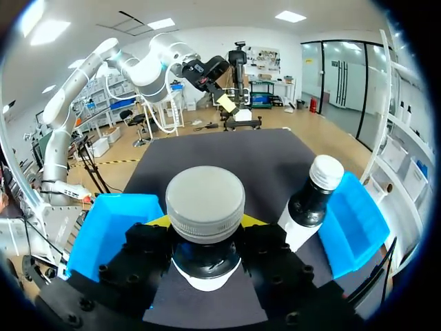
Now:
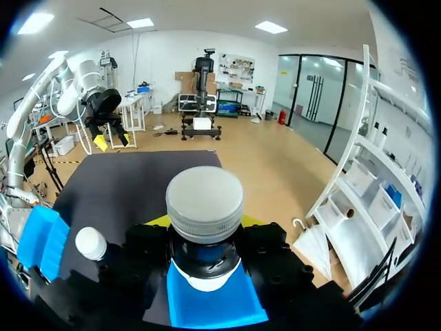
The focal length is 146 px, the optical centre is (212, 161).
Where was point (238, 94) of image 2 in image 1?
[269, 85]
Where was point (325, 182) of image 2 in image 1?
[362, 164]
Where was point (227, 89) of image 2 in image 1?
[258, 81]
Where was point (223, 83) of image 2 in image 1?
[253, 75]
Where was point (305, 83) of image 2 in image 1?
[331, 70]
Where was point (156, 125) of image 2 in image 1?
[195, 121]
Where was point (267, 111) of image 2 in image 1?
[298, 100]
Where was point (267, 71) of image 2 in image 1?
[292, 60]
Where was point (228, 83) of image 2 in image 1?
[257, 75]
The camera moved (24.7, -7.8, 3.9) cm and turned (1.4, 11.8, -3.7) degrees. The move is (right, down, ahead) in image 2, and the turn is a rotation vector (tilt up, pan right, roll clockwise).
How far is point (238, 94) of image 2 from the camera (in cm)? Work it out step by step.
Match in image 1: (269, 85)
Lens distortion: too large to triangulate
Depth by eye ≈ 388.4 cm
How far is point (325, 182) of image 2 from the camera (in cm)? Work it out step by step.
Match in image 1: (362, 164)
Lens distortion: too large to triangulate
Depth by eye ≈ 179.7 cm
